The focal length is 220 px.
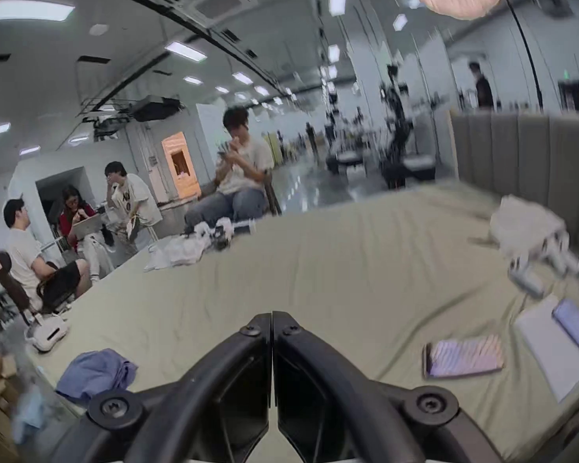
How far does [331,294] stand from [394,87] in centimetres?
260.6

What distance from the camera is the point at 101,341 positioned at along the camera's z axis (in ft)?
1.592

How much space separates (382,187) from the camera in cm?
282.5

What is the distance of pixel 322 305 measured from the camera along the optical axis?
20.28 inches

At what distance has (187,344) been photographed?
466 mm

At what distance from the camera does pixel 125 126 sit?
6.010 m

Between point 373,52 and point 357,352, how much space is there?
673.7cm

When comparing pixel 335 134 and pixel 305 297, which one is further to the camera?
pixel 335 134

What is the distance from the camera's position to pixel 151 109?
5519 mm

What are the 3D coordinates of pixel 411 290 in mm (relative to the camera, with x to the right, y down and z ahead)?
(288, 142, 469)

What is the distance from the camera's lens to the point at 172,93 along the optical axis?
6101mm

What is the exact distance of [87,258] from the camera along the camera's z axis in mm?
1506

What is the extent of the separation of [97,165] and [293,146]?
22.633ft

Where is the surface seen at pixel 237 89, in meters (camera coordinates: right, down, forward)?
(-1.758, -4.887, 6.560)

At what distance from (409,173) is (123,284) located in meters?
2.822

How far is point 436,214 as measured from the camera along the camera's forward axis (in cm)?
74.6

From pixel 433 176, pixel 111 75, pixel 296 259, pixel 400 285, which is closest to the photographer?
pixel 400 285

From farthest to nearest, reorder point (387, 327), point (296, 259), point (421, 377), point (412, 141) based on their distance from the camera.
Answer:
1. point (412, 141)
2. point (296, 259)
3. point (387, 327)
4. point (421, 377)

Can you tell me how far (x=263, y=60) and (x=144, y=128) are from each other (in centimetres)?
494.6

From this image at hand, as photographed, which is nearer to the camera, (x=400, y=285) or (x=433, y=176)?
(x=400, y=285)

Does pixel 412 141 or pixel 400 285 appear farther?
pixel 412 141

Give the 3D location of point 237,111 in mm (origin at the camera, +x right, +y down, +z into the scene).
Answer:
(-405, -945, 1562)

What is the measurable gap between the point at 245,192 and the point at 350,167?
8.507ft
